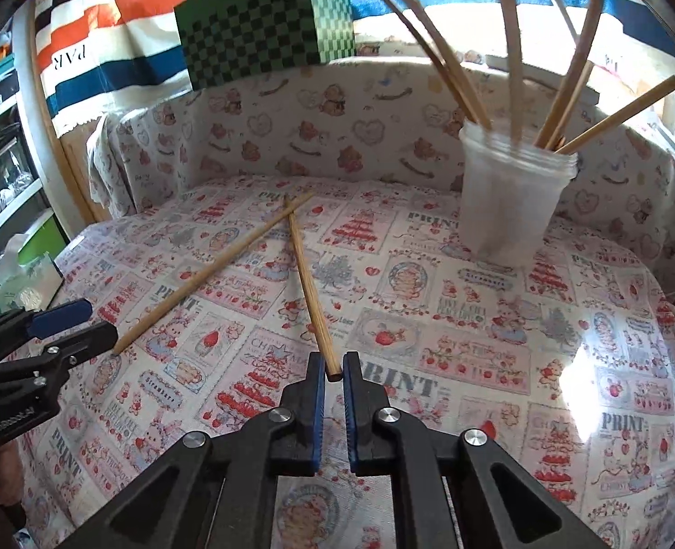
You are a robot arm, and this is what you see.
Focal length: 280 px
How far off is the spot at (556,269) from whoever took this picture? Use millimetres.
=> The camera is 195 mm from the spot at (556,269).
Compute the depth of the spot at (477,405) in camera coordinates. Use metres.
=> Approximately 0.126 m.
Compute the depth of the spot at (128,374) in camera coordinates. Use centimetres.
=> The spot at (128,374) sits about 15.0 cm away.
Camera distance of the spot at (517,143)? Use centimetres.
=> Its depth is about 13.5 cm.
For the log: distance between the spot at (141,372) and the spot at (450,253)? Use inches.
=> Straight line: 10.0 in.
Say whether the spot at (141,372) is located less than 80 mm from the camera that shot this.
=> No.
